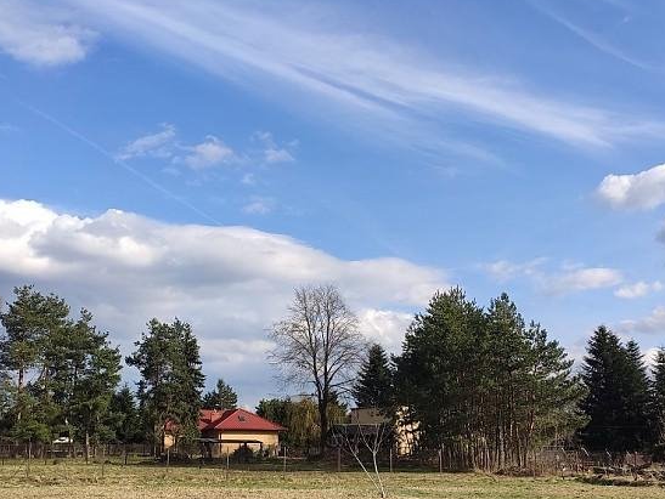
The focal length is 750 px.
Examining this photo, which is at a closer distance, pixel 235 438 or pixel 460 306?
pixel 460 306

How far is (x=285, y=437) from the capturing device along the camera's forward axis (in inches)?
2968

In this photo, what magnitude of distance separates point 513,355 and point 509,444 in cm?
642

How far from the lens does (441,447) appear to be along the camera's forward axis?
144 ft

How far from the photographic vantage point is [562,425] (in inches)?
1701

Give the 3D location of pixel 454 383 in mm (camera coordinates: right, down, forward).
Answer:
(7045, 7808, 42946)

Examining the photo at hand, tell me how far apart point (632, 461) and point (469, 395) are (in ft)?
30.7

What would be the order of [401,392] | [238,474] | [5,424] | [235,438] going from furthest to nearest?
[235,438] → [5,424] → [401,392] → [238,474]

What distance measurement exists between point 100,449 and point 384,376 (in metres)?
21.9

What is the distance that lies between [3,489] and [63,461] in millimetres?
21884

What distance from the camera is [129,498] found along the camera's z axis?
71.9 feet

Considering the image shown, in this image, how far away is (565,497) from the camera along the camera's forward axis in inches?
993

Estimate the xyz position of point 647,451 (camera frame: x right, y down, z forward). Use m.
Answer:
(21.28, 13.70, 49.93)

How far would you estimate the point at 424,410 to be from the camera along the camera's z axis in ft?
145

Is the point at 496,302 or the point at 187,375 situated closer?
the point at 496,302

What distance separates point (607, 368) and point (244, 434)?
111 ft

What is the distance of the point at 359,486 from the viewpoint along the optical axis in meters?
30.1

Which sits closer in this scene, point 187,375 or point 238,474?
point 238,474

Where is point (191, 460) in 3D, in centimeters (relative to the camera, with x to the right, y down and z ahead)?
(-991, 1491, 5147)

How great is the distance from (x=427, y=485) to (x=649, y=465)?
1283cm

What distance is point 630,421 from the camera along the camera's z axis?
188ft

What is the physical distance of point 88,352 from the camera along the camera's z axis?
54.8 m

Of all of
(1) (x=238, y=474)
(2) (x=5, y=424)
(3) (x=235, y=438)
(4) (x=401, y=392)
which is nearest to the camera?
(1) (x=238, y=474)
